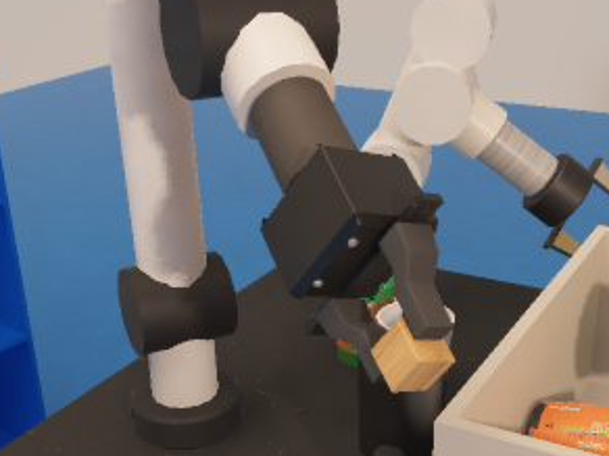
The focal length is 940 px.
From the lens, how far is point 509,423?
2.331ft

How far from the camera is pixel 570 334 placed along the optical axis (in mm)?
839

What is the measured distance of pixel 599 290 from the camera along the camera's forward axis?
917 millimetres

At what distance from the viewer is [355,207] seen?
1.525ft

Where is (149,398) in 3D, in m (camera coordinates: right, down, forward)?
(-0.148, 0.163, 0.889)

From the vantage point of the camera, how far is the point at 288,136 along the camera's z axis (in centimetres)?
52.2

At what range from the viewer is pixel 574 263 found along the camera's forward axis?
824mm

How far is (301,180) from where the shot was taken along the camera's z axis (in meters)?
0.50

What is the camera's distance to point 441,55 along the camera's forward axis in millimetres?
972

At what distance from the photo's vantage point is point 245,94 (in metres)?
0.54
